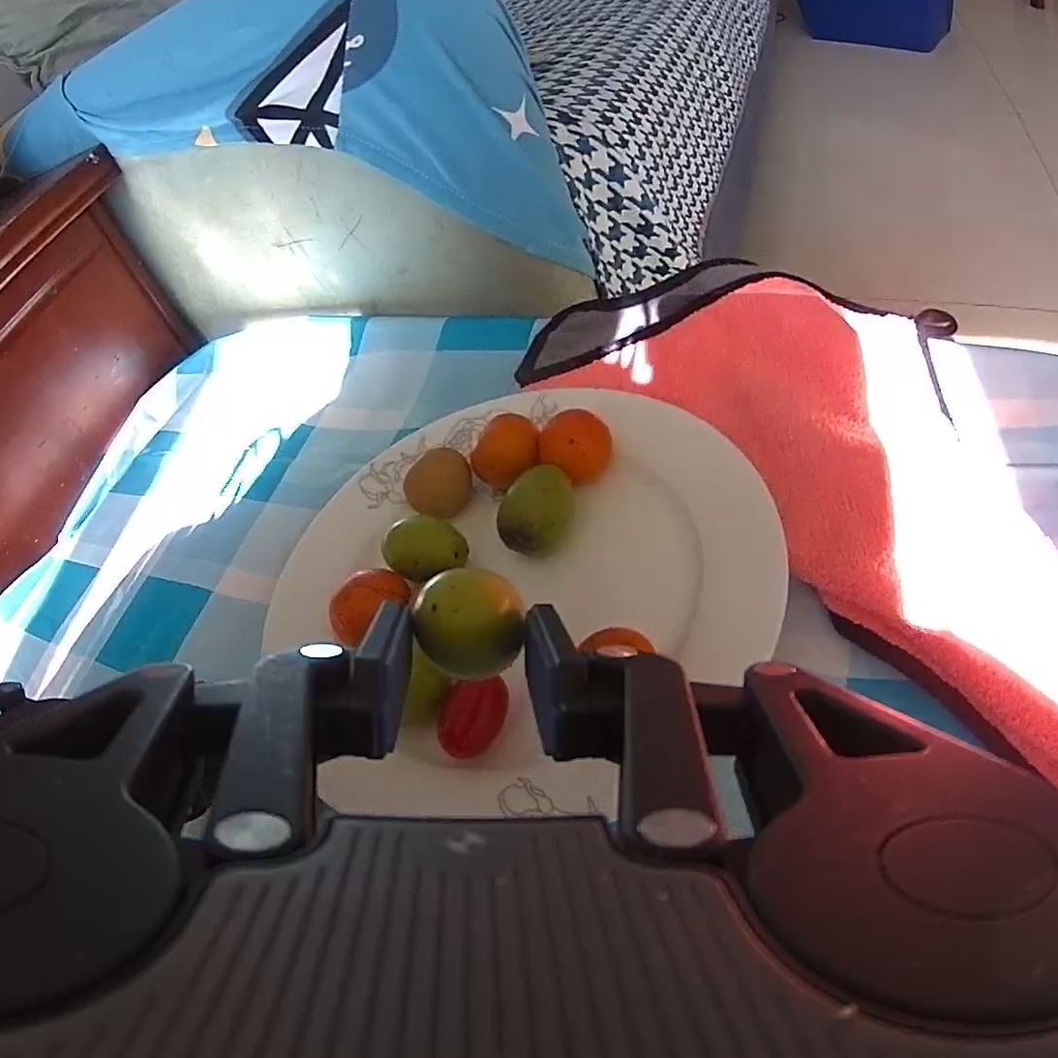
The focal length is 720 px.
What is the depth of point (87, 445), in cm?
45.8
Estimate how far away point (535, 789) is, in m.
0.201
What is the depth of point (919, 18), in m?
1.106
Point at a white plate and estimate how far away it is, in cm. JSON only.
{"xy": [675, 549], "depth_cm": 25.2}
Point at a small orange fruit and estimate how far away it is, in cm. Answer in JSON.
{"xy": [572, 439], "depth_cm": 28.0}
